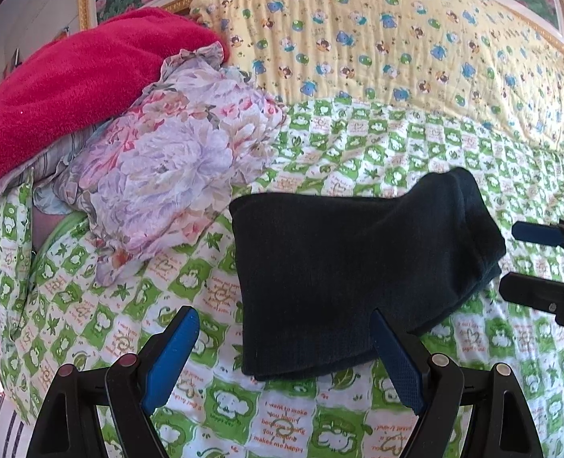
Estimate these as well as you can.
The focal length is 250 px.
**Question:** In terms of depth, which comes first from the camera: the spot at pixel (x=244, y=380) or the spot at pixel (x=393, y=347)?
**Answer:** the spot at pixel (x=393, y=347)

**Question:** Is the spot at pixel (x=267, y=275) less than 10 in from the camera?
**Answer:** yes

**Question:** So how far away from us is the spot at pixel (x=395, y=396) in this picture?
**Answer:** 5.5 in

